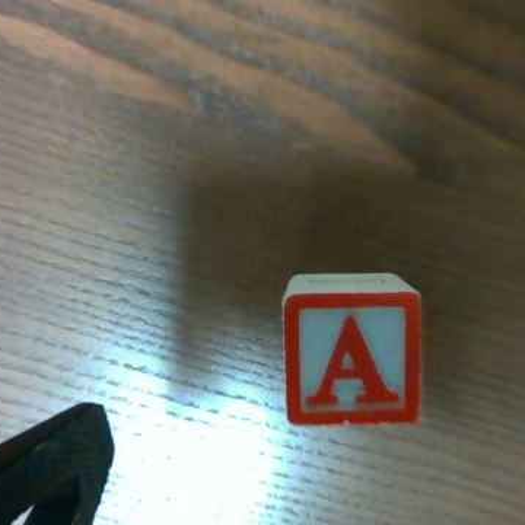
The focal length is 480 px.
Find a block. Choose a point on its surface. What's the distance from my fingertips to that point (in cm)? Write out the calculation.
Where the fingertips would meet: at (327, 431), depth ≈ 9.5 cm
Block: at (352, 312), depth ≈ 10.1 cm
Forward = object depth − fingertip depth = 10.1 − 9.5 = 0.6 cm
Right of the fingertips ≈ 0.5 cm
Down from the fingertips ≈ -2.3 cm
Straight-line distance = √(forward² + right² + down²) = √(0.6² + 0.5² + (-2.3)²) = 2.4 cm
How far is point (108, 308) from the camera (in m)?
0.13
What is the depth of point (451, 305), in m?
0.13
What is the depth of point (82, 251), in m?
0.13
